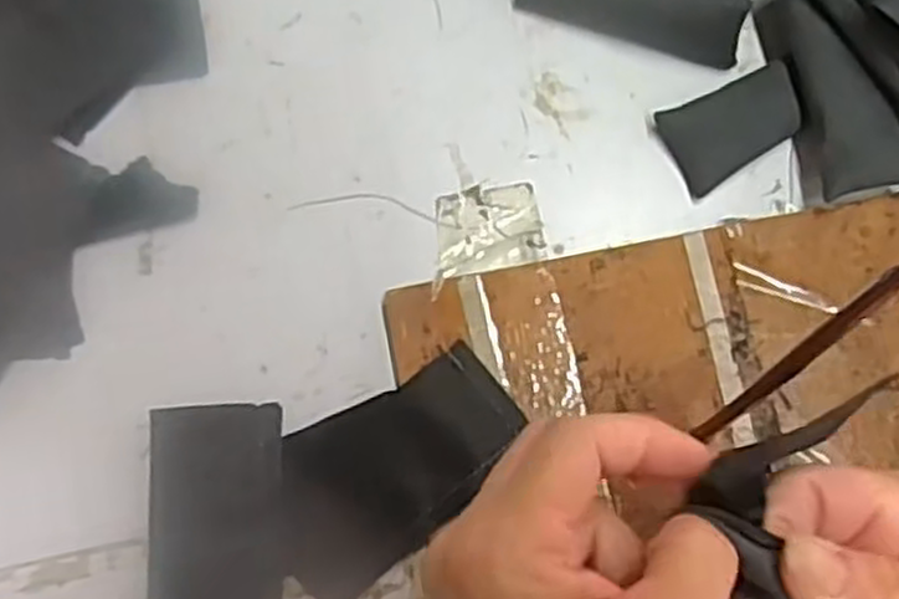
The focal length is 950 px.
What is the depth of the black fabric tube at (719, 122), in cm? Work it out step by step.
Endpoints: (671, 159), (798, 102)
True size: about 6.4 cm
Size in pixels = sqrt((798 - 671)^2 + (159 - 102)^2) = 139 px
Distance from the camera = focal length * true size / size in pixels = 950 * 6.4 / 139 = 43.7 cm
